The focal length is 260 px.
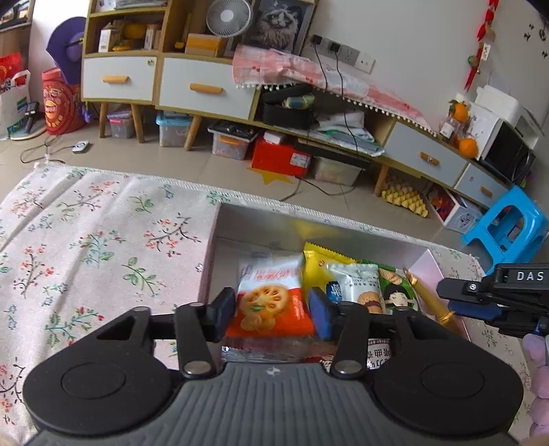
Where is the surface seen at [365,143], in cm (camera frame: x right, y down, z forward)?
(29.5, -28.5, 72.8)

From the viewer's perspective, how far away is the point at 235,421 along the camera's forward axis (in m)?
0.042

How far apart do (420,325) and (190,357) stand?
0.080 m

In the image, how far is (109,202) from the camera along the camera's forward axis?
7.61 inches

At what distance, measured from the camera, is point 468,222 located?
0.894 metres

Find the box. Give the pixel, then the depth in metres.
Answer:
[309,226], 0.200 metres

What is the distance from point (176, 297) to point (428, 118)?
1.054 metres

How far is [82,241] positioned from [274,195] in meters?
0.631

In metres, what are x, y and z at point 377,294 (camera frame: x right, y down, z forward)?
(0.066, 0.037, 0.146)

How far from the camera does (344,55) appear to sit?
0.727 m

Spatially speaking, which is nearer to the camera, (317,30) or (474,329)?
(474,329)

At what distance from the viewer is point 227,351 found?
0.362 ft

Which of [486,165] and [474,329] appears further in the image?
[486,165]

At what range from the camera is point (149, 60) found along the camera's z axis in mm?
565

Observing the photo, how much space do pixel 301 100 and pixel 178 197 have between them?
576 millimetres

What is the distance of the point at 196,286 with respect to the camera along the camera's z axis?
0.165 m

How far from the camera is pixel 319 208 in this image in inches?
30.52

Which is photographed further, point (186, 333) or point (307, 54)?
point (307, 54)
